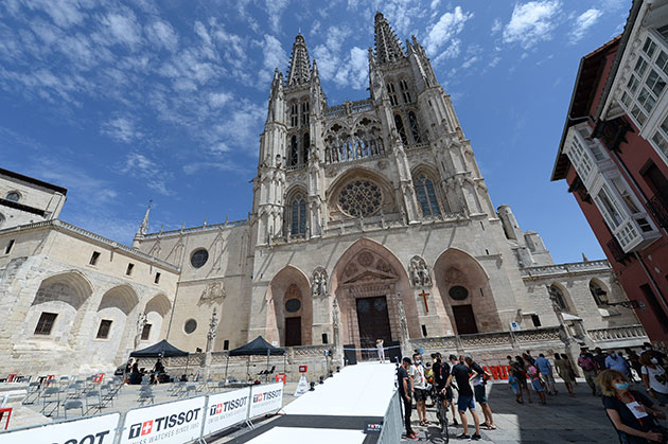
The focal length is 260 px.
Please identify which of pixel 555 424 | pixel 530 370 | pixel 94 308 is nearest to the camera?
pixel 555 424

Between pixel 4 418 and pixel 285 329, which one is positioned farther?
pixel 285 329

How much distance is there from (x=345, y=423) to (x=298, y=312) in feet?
49.0

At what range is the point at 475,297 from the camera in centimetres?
1673

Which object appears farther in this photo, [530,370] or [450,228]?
[450,228]

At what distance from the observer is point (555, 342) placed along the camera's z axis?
468 inches

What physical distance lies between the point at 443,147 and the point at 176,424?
22.1 m

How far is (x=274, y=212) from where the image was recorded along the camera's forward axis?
21.8m

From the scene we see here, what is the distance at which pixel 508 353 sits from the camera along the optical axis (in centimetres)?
1222

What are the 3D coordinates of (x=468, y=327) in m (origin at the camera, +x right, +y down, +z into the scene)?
(8.40, 6.64, 16.55)

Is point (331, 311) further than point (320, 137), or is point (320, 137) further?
point (320, 137)

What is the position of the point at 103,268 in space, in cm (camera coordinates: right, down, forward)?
(-1510, 306, 1731)

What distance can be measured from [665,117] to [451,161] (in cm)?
1360

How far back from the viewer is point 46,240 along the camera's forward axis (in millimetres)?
14891

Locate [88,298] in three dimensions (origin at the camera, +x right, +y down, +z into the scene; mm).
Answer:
(-15030, 4675, 16188)

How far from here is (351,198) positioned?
76.4ft

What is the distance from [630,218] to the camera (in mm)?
9000

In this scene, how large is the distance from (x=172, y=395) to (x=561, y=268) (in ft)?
75.1

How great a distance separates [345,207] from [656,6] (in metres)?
18.5

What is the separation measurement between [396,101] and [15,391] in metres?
30.8

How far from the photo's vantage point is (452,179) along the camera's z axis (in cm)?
1978

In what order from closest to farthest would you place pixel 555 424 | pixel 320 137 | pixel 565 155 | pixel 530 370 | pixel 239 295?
pixel 555 424 → pixel 530 370 → pixel 565 155 → pixel 239 295 → pixel 320 137

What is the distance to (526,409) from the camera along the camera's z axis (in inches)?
253
